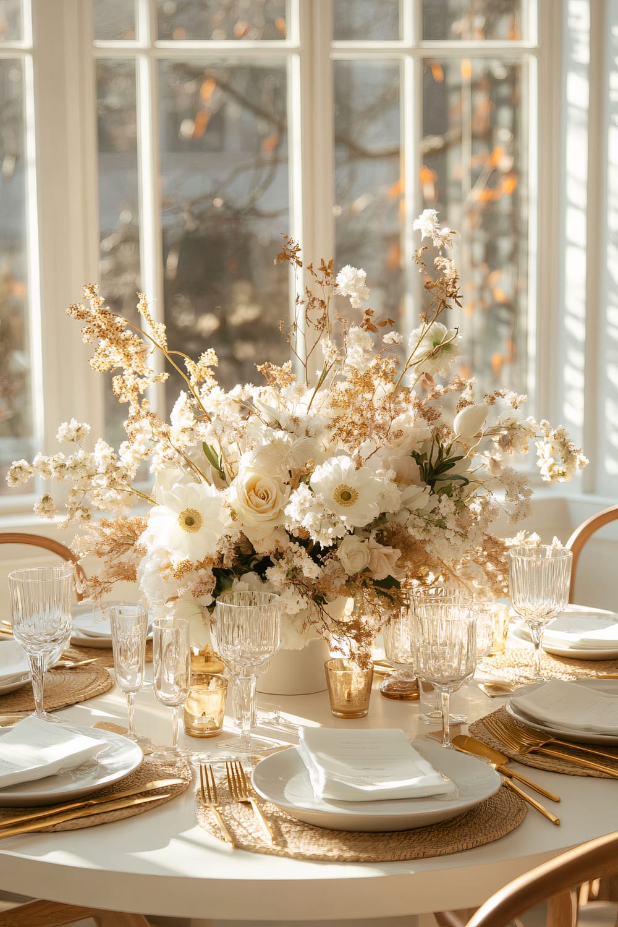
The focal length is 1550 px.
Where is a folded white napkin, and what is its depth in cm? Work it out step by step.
Pixel: (367, 765)
Edges: (298, 752), (454, 785)
Size in pixels = √((454 - 298)² + (785 - 752)²) = 159 px
Actual size ≈ 17.6 cm
Distance from the camera = focal length · actual size / size in pixels = 1550 · 17.6 / 159 = 171.6 cm
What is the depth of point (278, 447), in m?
1.951
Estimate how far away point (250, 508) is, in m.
1.938
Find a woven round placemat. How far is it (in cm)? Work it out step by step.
Pixel: (365, 843)
Edges: (204, 829), (518, 826)
Size in pixels = √((518 - 204)² + (829 - 826)²) = 314 px
Actual size ≈ 32.7 cm
Distance from the camera = focal length · actual size / size in pixels = 1550 · 32.7 / 314 = 161.4 cm
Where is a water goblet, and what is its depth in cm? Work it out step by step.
Pixel: (246, 649)
Edges: (243, 751), (248, 589)
Size in pixels = √((248 - 243)² + (751 - 589)²) = 162 px
Actual size ≈ 19.0 cm
Distance from the camera = focal length · actual size / size in pixels = 1550 · 19.0 / 162 = 181.8 cm
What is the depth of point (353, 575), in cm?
196.7
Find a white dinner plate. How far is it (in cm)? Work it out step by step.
Pixel: (375, 815)
Edges: (259, 795), (497, 789)
Size in pixels = √((497 - 259)² + (795 - 789)²) = 238 px
Actual size ≈ 25.5 cm
Distance from the camera = focal length · actual size / size in pixels = 1550 · 25.5 / 238 = 166.1 cm
